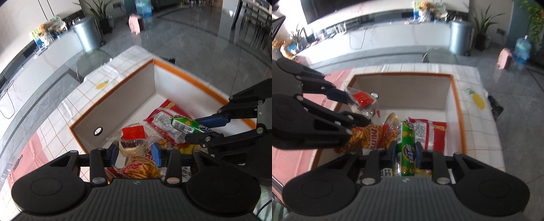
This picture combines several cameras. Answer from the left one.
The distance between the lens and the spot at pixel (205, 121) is 16.0 centimeters.
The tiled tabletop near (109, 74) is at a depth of 40.2 centimeters.
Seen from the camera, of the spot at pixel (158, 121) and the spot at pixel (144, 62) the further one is the spot at pixel (144, 62).
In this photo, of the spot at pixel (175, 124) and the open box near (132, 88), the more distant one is the open box near (132, 88).
